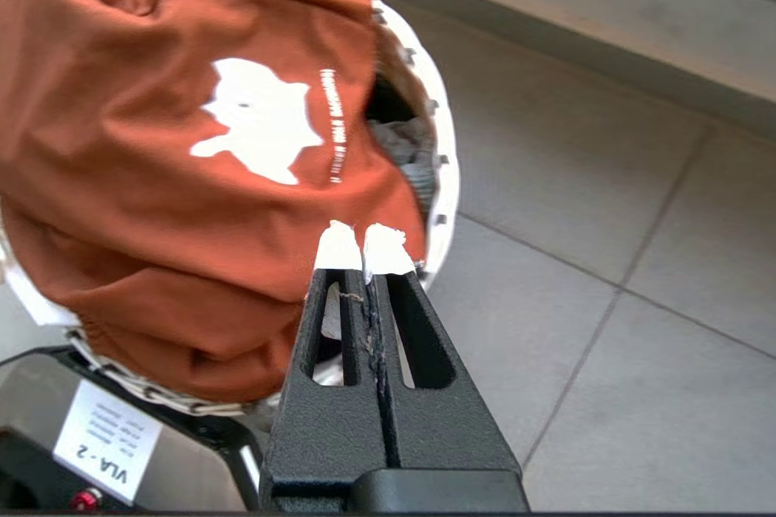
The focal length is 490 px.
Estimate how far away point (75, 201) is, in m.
0.274
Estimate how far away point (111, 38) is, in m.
0.247
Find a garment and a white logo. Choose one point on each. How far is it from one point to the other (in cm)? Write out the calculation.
Garment: at (151, 109), depth ≈ 25.7 cm
White logo: at (259, 103), depth ≈ 28.1 cm
Difference across the image ≈ 5.6 cm
Depth difference = 28.1 − 25.7 = 2.4 cm
Total distance = √(difference across the image² + depth difference²) = √(5.6² + 2.4²) = 6.1 cm
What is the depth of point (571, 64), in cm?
62.6
